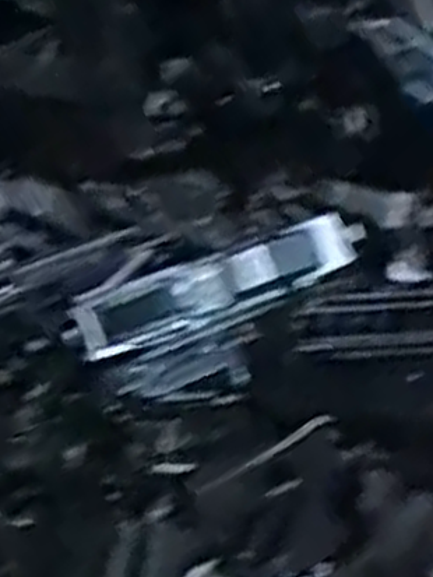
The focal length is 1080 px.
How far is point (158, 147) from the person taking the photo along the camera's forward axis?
1.057ft

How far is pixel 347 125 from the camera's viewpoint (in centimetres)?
31.2

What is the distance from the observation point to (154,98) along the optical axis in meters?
0.33

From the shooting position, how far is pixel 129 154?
32.1cm

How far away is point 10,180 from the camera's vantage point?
322mm

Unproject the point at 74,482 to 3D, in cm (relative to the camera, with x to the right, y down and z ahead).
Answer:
(-4.1, 5.7, 32.6)

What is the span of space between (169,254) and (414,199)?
0.07m

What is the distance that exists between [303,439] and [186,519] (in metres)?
0.05

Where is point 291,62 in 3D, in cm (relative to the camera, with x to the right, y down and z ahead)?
(2.2, -6.6, 31.2)

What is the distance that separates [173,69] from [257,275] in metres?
0.08

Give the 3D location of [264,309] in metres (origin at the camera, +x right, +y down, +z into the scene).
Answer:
(0.013, 0.006, 0.296)

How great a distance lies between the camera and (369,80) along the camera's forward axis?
31.0cm

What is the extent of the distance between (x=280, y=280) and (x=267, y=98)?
5.7cm

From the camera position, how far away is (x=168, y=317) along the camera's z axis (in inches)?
11.58

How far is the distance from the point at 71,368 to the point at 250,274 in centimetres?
5.5

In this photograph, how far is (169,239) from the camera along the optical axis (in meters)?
0.32

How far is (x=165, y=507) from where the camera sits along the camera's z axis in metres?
0.32

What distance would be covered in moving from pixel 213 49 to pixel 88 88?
4.1cm
